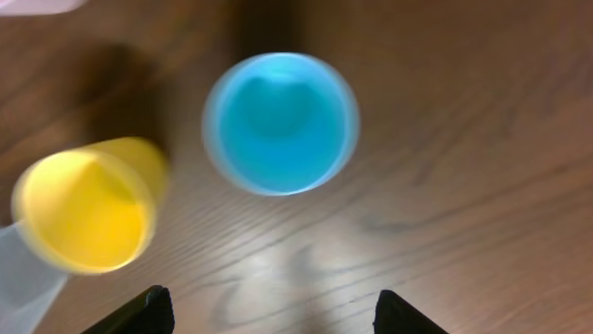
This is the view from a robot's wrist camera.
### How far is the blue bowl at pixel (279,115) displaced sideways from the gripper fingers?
Right by 0.7 cm.

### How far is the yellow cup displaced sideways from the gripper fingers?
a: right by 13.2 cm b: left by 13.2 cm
b

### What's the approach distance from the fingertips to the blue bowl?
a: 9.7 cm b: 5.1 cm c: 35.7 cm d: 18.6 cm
d

